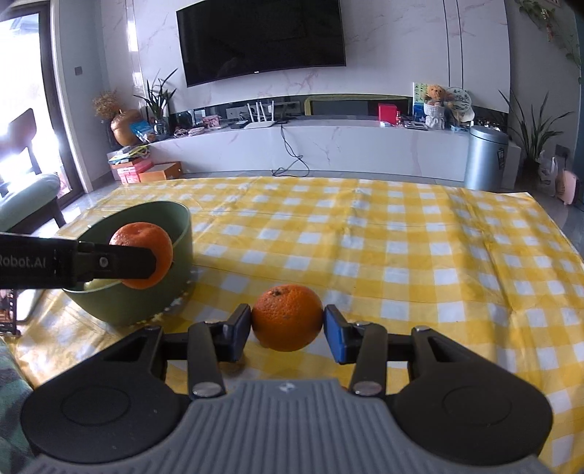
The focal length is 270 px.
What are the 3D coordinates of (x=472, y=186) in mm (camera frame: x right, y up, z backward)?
(1058, 340, -1291)

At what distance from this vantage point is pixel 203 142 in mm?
1838

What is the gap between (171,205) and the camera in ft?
1.162

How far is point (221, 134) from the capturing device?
177.1 centimetres

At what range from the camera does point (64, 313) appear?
29.2cm

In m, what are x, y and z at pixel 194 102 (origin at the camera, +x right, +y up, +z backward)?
(-0.765, 1.170, -1.930)

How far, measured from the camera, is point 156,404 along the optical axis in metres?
0.048

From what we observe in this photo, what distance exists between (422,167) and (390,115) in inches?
15.35

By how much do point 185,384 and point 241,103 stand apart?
2.051 metres

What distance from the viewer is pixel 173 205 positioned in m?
0.351

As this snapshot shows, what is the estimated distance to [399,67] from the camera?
4.563 feet

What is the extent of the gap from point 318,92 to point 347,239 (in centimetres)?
165.7

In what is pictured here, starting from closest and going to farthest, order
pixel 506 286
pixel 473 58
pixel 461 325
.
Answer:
1. pixel 461 325
2. pixel 506 286
3. pixel 473 58

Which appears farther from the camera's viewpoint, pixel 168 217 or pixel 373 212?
pixel 373 212

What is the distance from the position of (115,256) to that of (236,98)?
206.8cm

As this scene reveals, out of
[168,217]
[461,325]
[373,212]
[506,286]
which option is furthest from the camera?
[373,212]

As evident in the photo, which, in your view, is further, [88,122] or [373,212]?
[88,122]

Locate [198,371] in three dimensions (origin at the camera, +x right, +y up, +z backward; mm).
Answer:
(-24, -33, -64)

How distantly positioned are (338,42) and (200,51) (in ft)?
3.268

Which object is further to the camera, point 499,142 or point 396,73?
point 396,73

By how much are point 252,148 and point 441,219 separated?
5.213ft

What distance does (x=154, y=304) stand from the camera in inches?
10.35

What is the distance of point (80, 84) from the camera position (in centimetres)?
174.3
